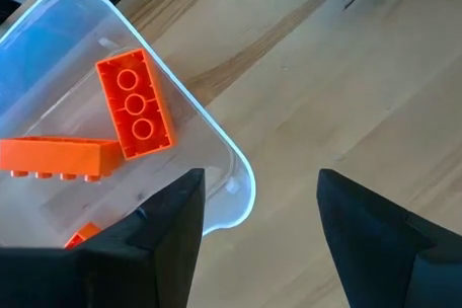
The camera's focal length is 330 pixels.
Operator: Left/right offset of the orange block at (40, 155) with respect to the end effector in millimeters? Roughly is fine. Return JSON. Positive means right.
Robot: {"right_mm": -130}
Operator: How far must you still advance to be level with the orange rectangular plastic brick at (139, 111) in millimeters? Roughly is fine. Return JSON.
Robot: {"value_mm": 100}
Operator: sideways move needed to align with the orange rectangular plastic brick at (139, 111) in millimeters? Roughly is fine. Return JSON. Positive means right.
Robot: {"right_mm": -72}
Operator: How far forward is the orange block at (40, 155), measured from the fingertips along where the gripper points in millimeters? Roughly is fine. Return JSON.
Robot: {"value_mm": 83}
